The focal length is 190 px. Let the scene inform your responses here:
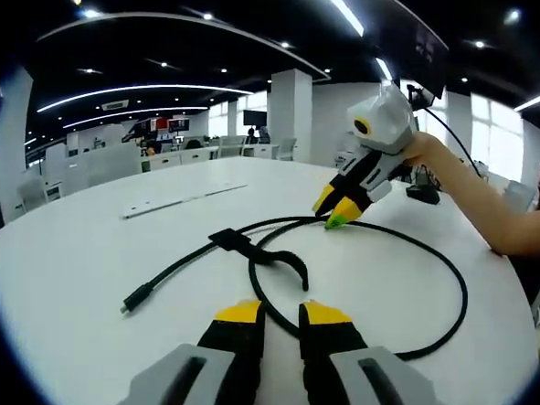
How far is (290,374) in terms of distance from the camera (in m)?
0.075

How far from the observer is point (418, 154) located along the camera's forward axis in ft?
0.684

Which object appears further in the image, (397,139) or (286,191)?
(286,191)

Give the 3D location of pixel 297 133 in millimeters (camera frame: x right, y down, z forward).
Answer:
(574, -1482, 3909)

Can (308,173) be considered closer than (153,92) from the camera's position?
Yes

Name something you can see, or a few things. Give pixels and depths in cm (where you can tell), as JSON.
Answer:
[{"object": "white desk", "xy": [82, 259]}, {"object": "pillar", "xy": [289, 112], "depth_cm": 383.1}, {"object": "black Velcro strap", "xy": [269, 256], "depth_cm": 17.5}, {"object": "long white strip", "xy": [184, 200], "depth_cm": 35.2}, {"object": "black charging cable", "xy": [463, 286]}]

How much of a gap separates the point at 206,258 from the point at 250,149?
297.4 centimetres

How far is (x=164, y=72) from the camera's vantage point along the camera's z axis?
3.286 m

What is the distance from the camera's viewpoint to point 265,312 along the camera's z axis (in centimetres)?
11.6

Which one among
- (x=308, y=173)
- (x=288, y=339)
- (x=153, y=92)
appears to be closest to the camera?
(x=288, y=339)

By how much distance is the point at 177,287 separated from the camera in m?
0.140

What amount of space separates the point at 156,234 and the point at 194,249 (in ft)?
0.244

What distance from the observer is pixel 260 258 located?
180 millimetres

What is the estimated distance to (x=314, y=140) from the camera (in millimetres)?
4639

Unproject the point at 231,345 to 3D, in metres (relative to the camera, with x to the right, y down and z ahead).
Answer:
(-0.016, 0.055, 0.059)

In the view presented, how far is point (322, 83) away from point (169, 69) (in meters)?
3.758

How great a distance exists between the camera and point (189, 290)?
0.139 metres

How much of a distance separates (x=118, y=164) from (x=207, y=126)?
19.532 ft
